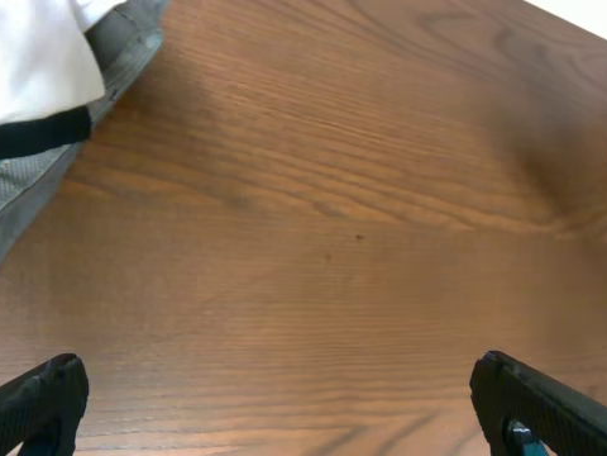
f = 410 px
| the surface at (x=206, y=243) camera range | 31.4 cm |
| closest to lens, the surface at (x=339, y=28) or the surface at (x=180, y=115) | the surface at (x=180, y=115) |
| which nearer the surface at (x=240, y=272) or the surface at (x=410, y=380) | the surface at (x=240, y=272) |
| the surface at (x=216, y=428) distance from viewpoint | 29.2 cm |
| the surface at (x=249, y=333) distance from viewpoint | 31.8 cm |
